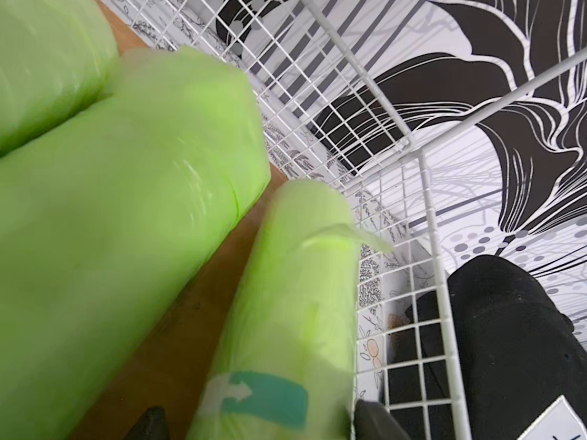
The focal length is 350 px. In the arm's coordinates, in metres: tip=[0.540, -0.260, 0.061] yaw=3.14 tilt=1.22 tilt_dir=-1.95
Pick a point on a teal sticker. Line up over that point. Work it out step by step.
Teal sticker: pixel (265, 400)
Going straight down, the gripper lands at: (259, 418)
Gap right in the image ~ -0.011 m
Gap up in the image ~ 0.001 m
Image right, in the arm's axes = (cos(yaw), sin(yaw)) = (cos(3.14), sin(3.14)) = (-1.000, 0.002)
Image up, in the arm's axes = (-sin(yaw), cos(yaw)) = (-0.002, -1.000)
Move = gap right * image right + gap up * image up = -0.011 * (-1.000, 0.002) + 0.001 * (-0.002, -1.000) = (0.011, -0.001) m
New position = tip + move = (0.540, -0.260) + (0.011, -0.001) = (0.551, -0.261) m
Distance to move = sqrt(0.011**2 + (-0.001)**2) = 0.011 m
Lined up before the move (within 0.02 m)? 0.011 < 0.02, so yes
